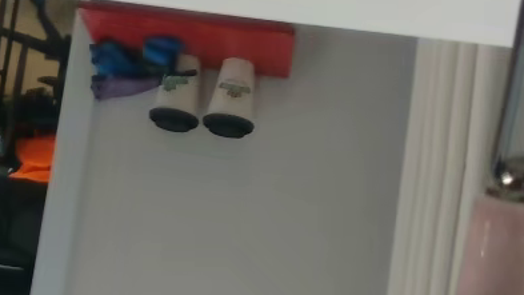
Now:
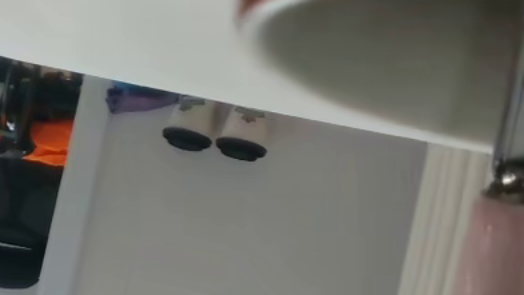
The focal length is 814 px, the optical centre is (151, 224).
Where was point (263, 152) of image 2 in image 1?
[250, 128]
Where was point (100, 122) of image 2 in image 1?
[86, 112]
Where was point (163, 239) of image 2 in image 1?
[155, 223]
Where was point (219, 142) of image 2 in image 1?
[206, 120]
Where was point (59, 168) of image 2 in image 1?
[46, 185]
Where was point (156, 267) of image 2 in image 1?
[150, 251]
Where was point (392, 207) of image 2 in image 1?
[382, 175]
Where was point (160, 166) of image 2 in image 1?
[148, 150]
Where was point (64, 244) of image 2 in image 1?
[56, 235]
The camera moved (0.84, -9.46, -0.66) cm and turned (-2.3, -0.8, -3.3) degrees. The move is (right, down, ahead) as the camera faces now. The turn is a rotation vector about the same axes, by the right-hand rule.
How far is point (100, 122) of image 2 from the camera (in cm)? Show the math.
Same point in image 1: (86, 112)
Lens distortion: small
Corrected for the turn = (86, 112) rotated by (2.3, 0.8, 3.3) degrees = (105, 75)
Shift in y = 75 − 122 = -47 px
Pixels from centre = 75 − 224 = -149 px
Depth = (focal length × move down − pixels from centre × move ahead) ÷ shift = (814 × (-9.46) − (-149) × (-0.66)) ÷ (-47) = (-7700.44 − 98.34) ÷ (-47) = -7798.78 ÷ (-47) = 165.9 cm
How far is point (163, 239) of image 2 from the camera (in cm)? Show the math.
Same point in image 1: (155, 223)
Lens distortion: small
Corrected for the turn = (155, 223) rotated by (2.3, 0.8, 3.3) degrees = (167, 191)
Shift in y = 191 − 239 = -48 px
Pixels from centre = 191 − 224 = -33 px
Depth = (focal length × move down − pixels from centre × move ahead) ÷ shift = (814 × (-9.46) − (-33) × (-0.66)) ÷ (-48) = (-7700.44 − 21.78) ÷ (-48) = -7722.22 ÷ (-48) = 160.9 cm
